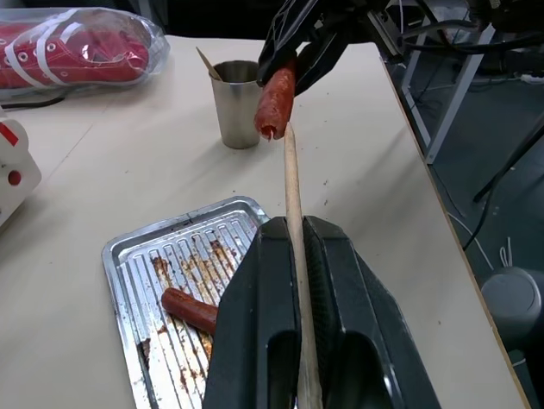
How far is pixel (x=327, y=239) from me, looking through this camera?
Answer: 77mm
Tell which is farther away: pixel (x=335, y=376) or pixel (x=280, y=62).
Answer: pixel (x=280, y=62)
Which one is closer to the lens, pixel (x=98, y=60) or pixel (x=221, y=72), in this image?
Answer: pixel (x=221, y=72)
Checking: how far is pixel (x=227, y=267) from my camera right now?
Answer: 273mm
